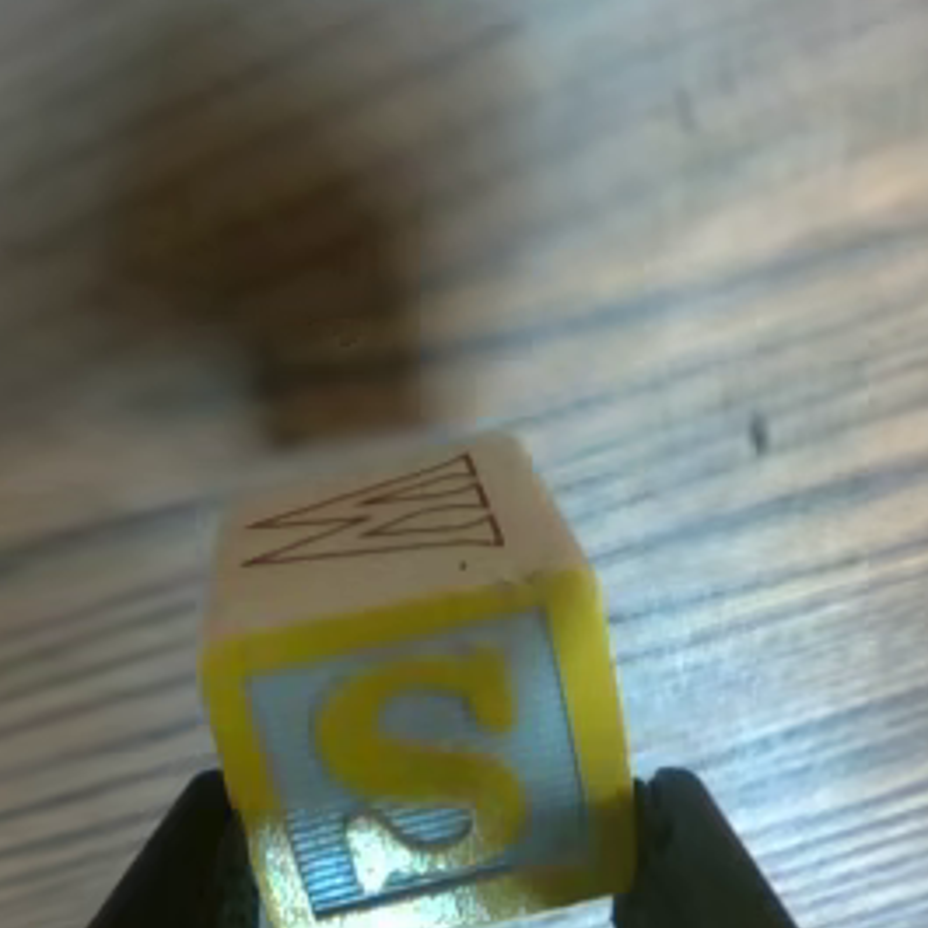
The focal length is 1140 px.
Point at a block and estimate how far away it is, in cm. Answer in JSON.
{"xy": [407, 663], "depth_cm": 8.1}
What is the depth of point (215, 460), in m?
0.136
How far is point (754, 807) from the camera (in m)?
0.158
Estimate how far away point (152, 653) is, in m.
0.144
